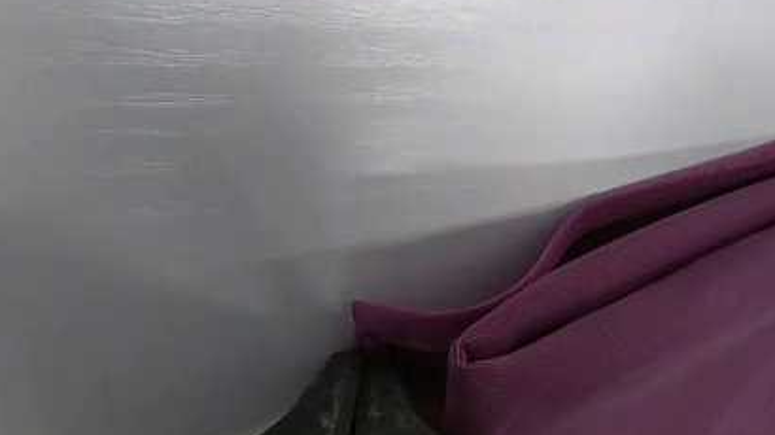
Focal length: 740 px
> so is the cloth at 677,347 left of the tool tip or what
No.
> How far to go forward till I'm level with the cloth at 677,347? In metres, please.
0.02
